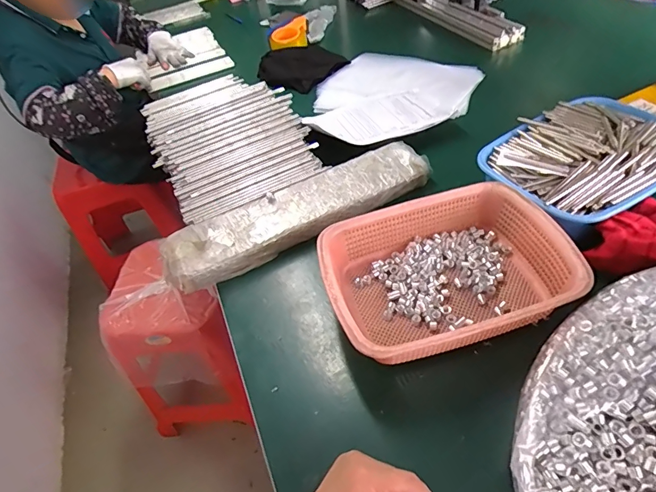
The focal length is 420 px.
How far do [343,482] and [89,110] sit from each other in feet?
3.099

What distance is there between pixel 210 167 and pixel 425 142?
1.281 ft

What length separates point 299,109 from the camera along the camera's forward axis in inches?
35.54

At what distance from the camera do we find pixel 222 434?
1195 mm

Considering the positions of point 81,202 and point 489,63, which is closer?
point 489,63

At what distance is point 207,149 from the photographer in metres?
0.763

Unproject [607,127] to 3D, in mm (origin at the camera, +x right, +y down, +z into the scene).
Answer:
(416, -177, 629)

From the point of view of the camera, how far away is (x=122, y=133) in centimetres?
111.7

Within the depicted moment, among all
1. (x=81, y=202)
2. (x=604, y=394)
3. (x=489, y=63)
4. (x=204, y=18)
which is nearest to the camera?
(x=604, y=394)

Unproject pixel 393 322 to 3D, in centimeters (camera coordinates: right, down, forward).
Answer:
(8.5, 9.9, 54.8)

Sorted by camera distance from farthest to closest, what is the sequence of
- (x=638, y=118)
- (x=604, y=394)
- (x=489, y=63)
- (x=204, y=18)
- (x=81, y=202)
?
(x=204, y=18)
(x=81, y=202)
(x=489, y=63)
(x=638, y=118)
(x=604, y=394)

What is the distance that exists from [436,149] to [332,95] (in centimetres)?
32.1

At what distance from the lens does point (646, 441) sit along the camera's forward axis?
1.178 feet

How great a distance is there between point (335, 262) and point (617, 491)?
373 mm

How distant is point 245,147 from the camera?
755 millimetres

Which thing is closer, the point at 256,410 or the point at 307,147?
the point at 256,410

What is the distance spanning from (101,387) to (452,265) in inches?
46.27

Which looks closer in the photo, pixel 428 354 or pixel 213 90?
pixel 428 354

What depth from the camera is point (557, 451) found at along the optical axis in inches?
14.69

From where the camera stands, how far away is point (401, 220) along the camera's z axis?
60.3 centimetres

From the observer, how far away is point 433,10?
120.7 centimetres

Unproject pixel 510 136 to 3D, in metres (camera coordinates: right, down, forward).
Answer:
(0.290, -0.174, 0.672)

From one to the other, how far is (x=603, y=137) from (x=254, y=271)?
549 millimetres
